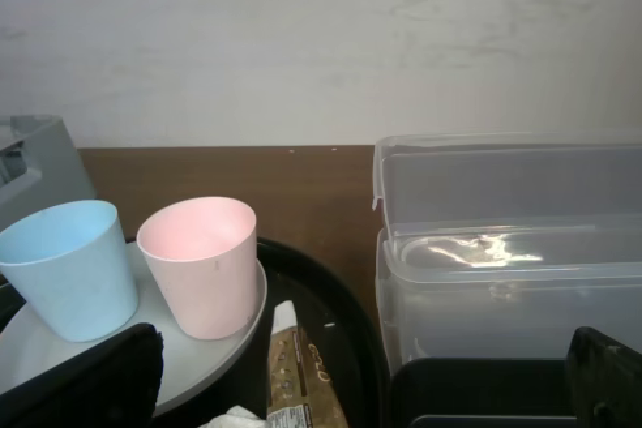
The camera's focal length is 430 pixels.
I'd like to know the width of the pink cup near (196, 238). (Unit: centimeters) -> about 6.6 centimeters
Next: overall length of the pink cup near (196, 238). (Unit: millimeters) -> about 101 millimeters
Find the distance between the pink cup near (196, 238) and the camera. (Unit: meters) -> about 0.318 meters
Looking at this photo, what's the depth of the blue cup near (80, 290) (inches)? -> about 11.2 inches
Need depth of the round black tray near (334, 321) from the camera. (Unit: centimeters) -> about 32.2 centimeters
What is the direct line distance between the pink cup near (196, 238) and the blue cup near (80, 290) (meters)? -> about 0.081 meters
